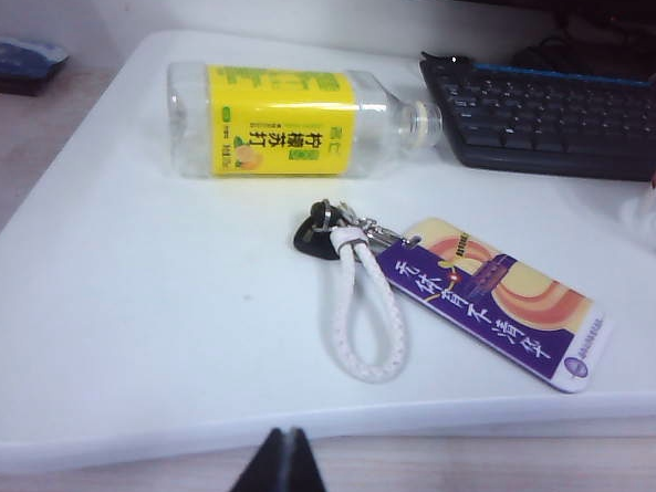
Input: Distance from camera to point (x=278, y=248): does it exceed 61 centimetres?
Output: No
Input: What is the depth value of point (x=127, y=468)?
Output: 22.2 centimetres
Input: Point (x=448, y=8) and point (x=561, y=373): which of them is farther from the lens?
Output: Point (x=448, y=8)
